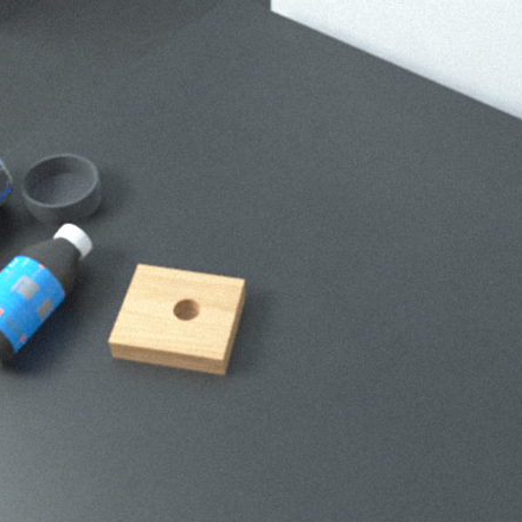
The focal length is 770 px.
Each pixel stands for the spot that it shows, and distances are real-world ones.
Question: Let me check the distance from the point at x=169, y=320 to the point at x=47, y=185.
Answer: approximately 21.9 centimetres

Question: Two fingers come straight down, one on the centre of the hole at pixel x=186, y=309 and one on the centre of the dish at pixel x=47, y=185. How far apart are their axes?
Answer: approximately 19.6 centimetres

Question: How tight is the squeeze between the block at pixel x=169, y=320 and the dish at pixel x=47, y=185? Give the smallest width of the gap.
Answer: approximately 9.5 centimetres

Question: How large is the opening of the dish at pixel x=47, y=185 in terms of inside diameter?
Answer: approximately 6.5 centimetres

